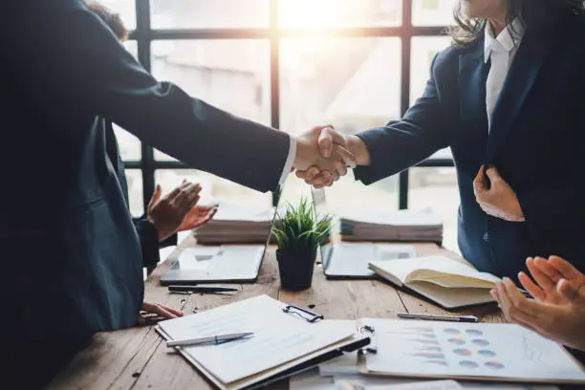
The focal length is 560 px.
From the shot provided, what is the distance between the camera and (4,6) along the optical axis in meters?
0.92

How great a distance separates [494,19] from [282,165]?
0.88m

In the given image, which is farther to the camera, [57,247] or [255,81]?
[255,81]

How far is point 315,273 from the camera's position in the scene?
155 centimetres

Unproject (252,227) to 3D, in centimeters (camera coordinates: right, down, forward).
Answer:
(-14, 11, 194)

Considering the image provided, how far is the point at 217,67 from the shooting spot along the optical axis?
8.10 feet

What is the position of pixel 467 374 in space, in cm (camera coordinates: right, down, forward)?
(27, 28, 86)

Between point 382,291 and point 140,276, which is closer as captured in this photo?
point 140,276

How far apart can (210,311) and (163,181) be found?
1432 millimetres

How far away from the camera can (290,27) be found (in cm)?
236

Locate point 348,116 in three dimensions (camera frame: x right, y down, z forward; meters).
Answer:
(0.25, -0.35, 2.48)

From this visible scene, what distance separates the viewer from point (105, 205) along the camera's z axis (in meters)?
1.07

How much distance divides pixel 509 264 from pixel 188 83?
1.57 m

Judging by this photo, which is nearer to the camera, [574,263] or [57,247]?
[57,247]

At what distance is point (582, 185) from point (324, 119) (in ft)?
4.01

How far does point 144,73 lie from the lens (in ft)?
3.56

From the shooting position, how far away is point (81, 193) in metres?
1.01

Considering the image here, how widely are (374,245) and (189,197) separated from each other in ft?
2.09

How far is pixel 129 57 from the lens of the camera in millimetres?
1056

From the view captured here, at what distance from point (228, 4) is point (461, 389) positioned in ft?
6.61

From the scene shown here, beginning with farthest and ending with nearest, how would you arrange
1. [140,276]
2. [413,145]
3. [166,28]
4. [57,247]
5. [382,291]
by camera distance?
[166,28], [413,145], [382,291], [140,276], [57,247]

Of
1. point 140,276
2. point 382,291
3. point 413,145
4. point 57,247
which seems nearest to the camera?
point 57,247

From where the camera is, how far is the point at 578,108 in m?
1.49
